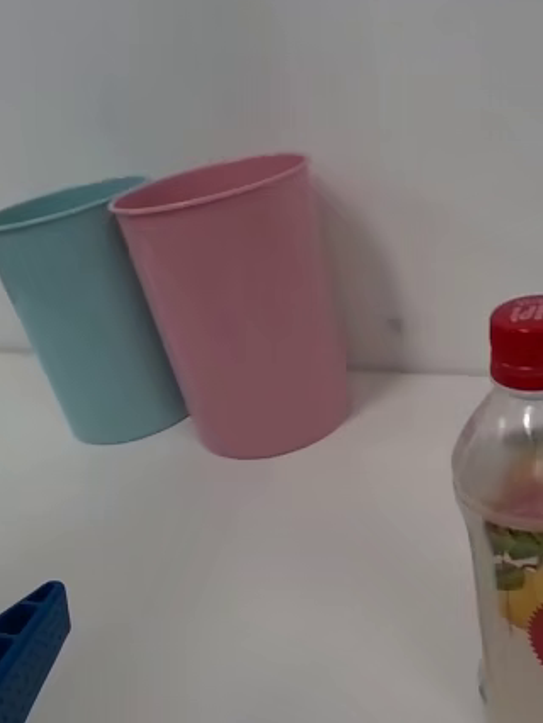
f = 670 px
Say which is more distant from the camera: the light blue bin at (75, 313) or the pink bin at (240, 306).
The light blue bin

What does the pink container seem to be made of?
It seems to be made of plastic.

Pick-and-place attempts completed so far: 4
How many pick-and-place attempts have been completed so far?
4 attempts

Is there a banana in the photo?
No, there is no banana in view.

does point (475, 433) sit closer to the lens than point (141, 46) does
Yes

Of the two, point (479, 696) and point (109, 360), which is closest to the camera?
Point (479, 696)

From the camera, how far is point (173, 279)?
50.9 cm

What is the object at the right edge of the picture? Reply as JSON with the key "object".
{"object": "bottle"}

